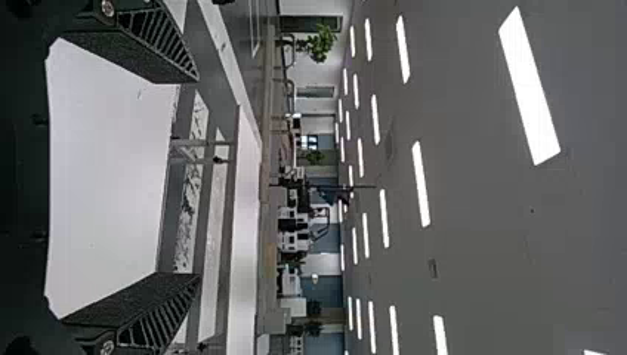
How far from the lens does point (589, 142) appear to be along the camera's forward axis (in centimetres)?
188.3

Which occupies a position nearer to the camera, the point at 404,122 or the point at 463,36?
the point at 463,36

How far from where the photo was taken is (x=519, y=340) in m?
2.526

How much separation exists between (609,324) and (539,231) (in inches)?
27.01

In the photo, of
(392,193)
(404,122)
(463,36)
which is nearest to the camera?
(463,36)

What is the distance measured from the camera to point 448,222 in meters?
3.828

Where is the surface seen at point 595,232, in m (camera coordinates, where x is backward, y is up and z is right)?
(-1.847, -0.330, 1.605)

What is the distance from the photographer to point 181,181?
2643 mm

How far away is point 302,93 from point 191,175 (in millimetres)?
9333

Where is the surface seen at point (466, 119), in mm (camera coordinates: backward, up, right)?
(-3399, 607, 1572)

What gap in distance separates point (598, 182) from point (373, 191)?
6.409 metres

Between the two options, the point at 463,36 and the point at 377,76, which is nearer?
the point at 463,36

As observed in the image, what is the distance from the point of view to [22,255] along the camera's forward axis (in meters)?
0.101

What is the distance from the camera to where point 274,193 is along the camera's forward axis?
713.6 centimetres

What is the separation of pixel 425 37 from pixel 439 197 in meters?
2.366

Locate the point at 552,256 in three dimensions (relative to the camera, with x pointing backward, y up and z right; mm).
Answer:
(-2178, -551, 1600)

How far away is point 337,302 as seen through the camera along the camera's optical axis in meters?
12.868

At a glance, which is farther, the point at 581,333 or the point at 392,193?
the point at 392,193

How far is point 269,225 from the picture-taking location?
762.2cm

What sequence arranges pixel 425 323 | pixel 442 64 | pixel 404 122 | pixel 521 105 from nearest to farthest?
pixel 521 105 → pixel 442 64 → pixel 425 323 → pixel 404 122

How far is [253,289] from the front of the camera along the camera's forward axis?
1690mm

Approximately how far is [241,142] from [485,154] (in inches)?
97.32

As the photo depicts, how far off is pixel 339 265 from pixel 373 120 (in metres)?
7.095
